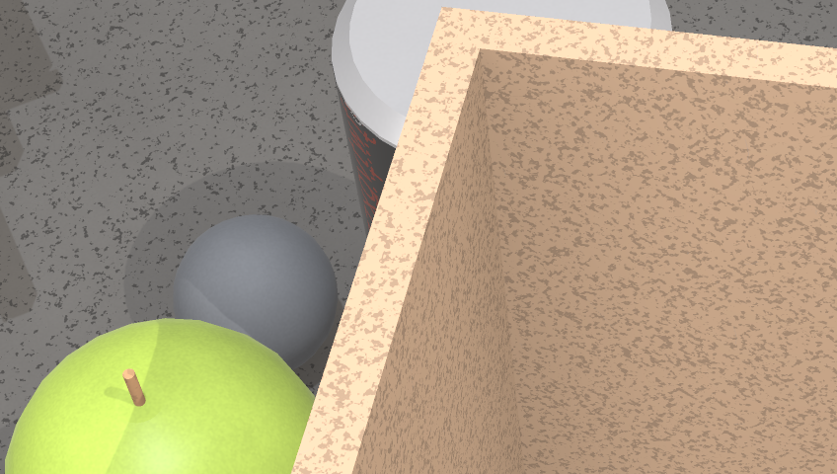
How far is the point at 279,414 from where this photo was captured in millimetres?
384

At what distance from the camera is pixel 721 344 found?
333mm

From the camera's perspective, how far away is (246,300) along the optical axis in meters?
0.429

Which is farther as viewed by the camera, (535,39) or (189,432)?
(189,432)

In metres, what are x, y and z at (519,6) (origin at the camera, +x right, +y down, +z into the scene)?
(0.020, -0.044, 0.357)

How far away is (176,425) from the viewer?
1.227 feet

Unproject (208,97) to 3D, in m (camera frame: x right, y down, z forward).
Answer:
(-0.059, -0.039, 0.518)

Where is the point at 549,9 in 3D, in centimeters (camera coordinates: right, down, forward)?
(2.5, -4.4, 35.6)

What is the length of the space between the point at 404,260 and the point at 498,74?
0.138 ft

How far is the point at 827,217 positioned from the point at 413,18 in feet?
0.322

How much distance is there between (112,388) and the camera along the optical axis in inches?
14.98

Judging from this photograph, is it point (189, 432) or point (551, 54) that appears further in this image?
point (189, 432)

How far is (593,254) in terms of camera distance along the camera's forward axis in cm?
32.1

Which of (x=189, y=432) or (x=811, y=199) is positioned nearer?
(x=811, y=199)

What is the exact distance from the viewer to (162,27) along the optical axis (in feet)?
1.760

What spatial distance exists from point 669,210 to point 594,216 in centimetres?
1.3

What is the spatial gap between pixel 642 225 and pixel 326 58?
226 millimetres

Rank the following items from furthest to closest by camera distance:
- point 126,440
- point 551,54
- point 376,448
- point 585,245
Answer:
point 126,440, point 585,245, point 551,54, point 376,448

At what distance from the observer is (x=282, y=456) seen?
38.0 cm

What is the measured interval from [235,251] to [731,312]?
146 mm

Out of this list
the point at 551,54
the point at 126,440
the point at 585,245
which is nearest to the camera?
the point at 551,54

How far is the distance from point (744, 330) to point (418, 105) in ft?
0.274

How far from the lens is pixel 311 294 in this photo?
1.427 ft
